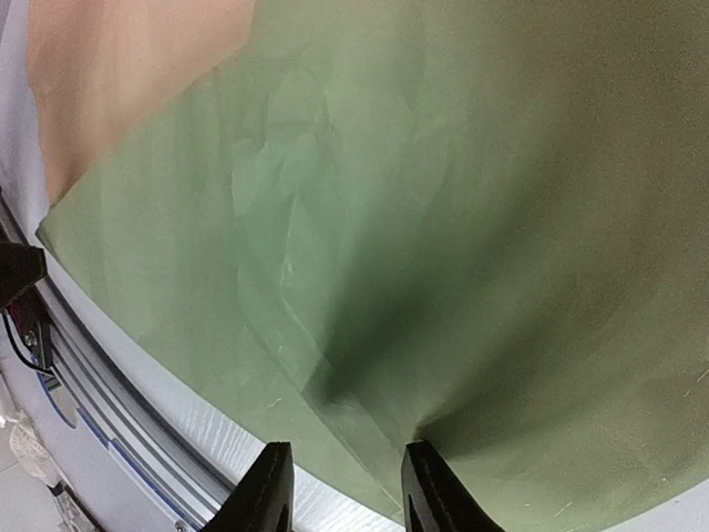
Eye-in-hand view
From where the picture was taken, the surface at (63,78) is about 17.8 centimeters away.
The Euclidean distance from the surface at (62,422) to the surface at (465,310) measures 43.1 centimeters.
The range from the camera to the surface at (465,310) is 9.9 centimeters.
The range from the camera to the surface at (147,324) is 18.3 centimeters.
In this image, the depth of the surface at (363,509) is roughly 15.0 centimeters.
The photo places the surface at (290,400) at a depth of 14.5 centimeters.
